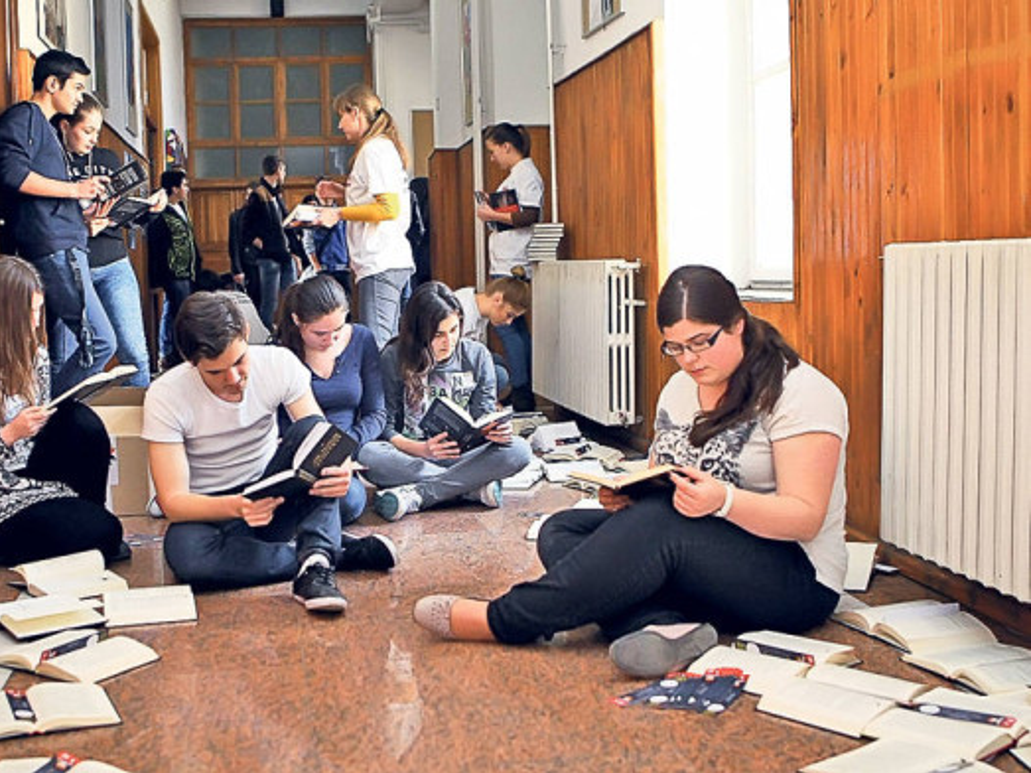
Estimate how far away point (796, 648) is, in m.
2.754
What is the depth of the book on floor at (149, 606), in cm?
334.8
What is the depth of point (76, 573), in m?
3.721
